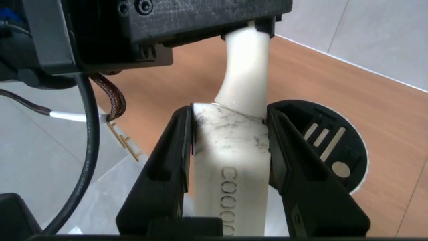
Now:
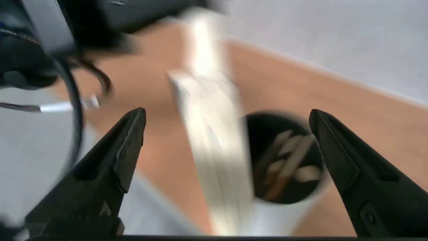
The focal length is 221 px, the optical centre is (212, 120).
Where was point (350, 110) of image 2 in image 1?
[379, 105]
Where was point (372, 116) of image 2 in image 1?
[403, 113]
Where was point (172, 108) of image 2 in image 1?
[190, 92]
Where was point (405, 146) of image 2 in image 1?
out of view
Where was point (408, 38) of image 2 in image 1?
out of view
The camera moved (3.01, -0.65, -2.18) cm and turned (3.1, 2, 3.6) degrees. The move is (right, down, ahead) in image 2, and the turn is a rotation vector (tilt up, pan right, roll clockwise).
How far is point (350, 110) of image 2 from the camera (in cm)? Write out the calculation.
In image 1: (379, 105)
Lens distortion: small
Without the rotation = (379, 105) rotated by (-3.1, -2, -3.6) degrees = (366, 107)
Parallax in x = 366 − 350 = 16 px
Pixels from centre = 366 − 212 = 154 px
Depth = (focal length × move right − pixels from centre × move ahead) / parallax = (221 × 3.01 − 154 × (-2.18)) / 16 = (665.21 − (-335.72)) / 16 = 1000.93 / 16 = 62.6 cm
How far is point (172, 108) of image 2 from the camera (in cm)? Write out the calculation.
In image 1: (190, 92)
Lens distortion: small
Without the rotation = (190, 92) rotated by (-3.1, -2, -3.6) degrees = (181, 106)
Parallax in x = 181 − 172 = 9 px, too small to triangulate
Estimated depth ≈ 69.3 cm
